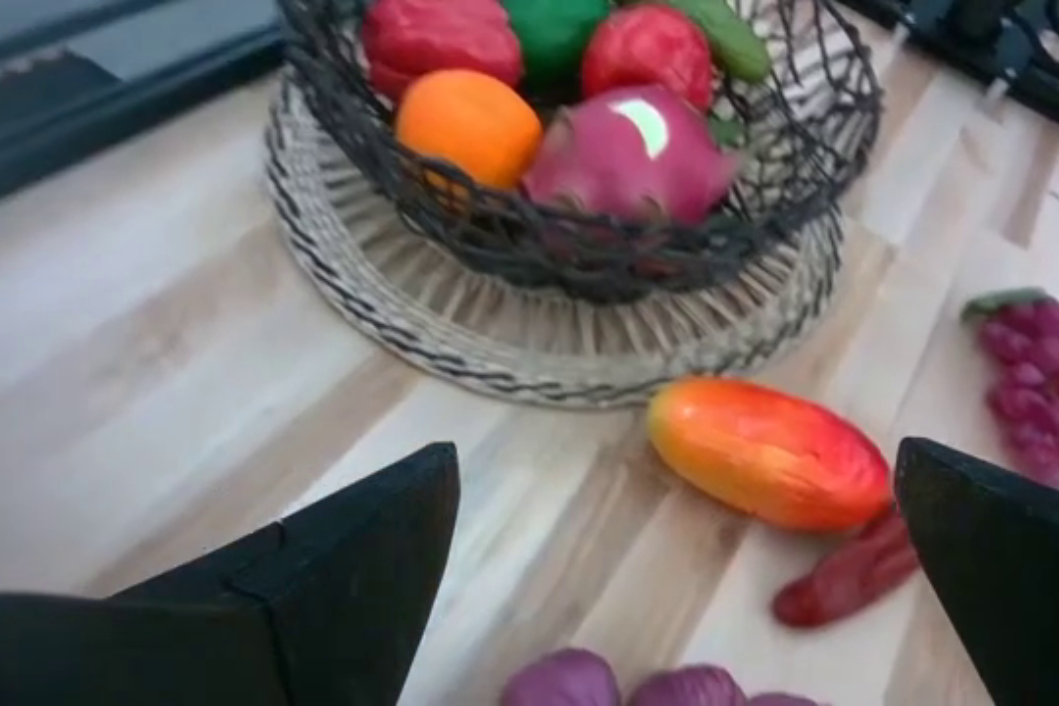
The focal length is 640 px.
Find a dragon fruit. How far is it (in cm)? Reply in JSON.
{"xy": [634, 165], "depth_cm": 29.3}
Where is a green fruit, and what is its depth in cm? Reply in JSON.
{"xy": [550, 28], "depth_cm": 38.7}
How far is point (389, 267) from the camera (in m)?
0.346
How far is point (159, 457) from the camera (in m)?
0.271
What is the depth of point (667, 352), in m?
0.354
